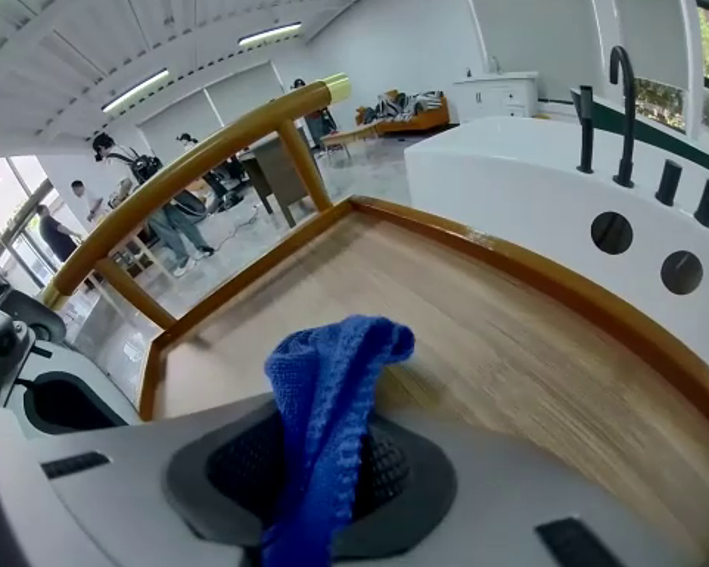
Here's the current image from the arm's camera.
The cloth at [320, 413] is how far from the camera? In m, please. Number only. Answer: 0.07
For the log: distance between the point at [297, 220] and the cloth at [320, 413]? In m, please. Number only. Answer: 2.11
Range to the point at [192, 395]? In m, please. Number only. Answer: 0.13
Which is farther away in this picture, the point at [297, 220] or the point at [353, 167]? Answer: point at [353, 167]
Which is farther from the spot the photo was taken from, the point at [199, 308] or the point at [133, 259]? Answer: point at [133, 259]
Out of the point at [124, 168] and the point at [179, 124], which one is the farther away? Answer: point at [179, 124]
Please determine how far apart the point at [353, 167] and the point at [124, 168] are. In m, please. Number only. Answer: 4.25
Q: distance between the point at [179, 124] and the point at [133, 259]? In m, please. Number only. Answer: 3.26
